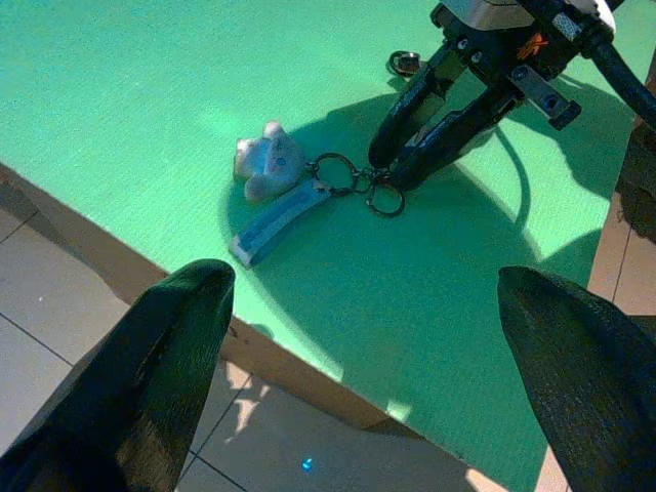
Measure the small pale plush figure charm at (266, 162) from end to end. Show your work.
Actual size ~ 3.5 cm
Opposite edges: (242, 177), (297, 144)
Size in pixels = sqrt((297 - 242)**2 + (177 - 144)**2) = 64 px
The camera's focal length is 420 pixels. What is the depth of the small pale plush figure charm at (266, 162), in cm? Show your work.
Depth = focal length * actual size / size in pixels = 420 * 3.5 / 64 = 23.0 cm
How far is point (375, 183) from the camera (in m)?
0.243
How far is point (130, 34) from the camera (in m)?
0.273
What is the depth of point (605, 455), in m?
0.065
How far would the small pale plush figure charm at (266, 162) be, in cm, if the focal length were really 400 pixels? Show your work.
Depth = focal length * actual size / size in pixels = 400 * 3.5 / 64 = 21.9 cm
